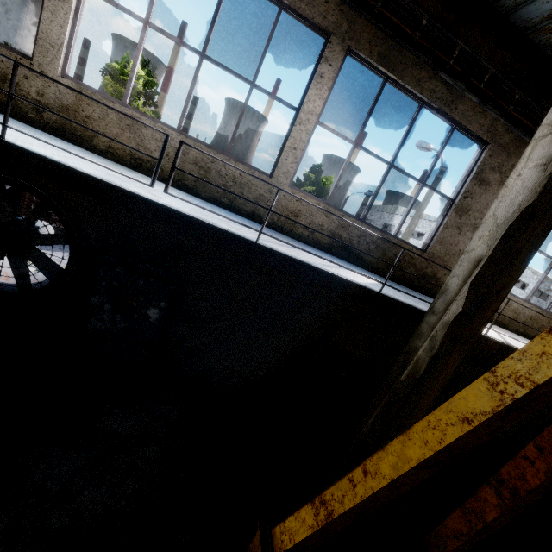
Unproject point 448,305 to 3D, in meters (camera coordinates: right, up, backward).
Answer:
(2.23, -0.39, -3.58)

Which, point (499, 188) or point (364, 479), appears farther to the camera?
point (499, 188)

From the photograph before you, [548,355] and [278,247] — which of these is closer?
[548,355]

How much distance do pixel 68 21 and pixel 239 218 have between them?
384 cm

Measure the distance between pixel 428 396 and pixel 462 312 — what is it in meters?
1.24

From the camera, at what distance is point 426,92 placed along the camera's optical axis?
542 cm

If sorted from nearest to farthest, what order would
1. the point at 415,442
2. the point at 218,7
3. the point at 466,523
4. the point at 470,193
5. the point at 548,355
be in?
the point at 548,355
the point at 415,442
the point at 466,523
the point at 218,7
the point at 470,193

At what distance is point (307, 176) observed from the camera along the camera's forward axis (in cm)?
2192

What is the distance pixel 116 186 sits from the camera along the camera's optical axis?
278 cm

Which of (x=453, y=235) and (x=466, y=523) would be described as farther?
(x=453, y=235)

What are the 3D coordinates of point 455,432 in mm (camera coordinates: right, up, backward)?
(1629, -1418, -2500)

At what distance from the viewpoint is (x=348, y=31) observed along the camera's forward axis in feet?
16.0

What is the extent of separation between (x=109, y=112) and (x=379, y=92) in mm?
4909

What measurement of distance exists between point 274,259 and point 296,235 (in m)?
2.55

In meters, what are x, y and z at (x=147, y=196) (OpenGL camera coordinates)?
(-1.39, 0.86, -2.99)

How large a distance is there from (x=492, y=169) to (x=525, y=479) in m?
5.94

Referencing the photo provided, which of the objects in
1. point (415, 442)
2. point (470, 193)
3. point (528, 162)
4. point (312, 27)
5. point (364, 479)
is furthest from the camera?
point (470, 193)

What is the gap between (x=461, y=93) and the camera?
5547mm

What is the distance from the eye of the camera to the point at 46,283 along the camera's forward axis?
5582 millimetres

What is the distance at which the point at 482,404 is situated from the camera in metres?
2.44

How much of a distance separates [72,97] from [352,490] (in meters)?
6.84

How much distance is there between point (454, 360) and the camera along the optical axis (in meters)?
3.60

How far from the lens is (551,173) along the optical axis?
2984 millimetres
